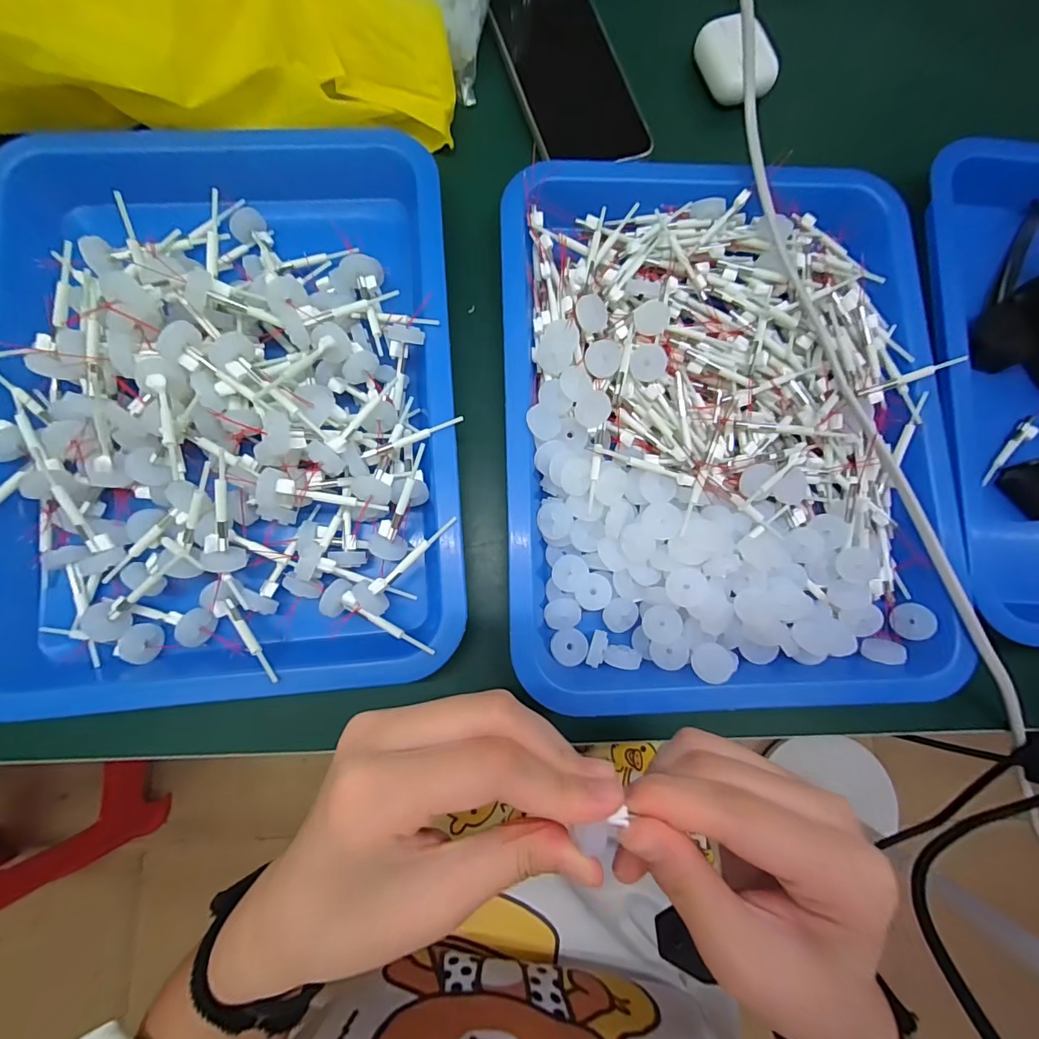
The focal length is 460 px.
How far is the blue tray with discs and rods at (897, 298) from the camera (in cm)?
27.2
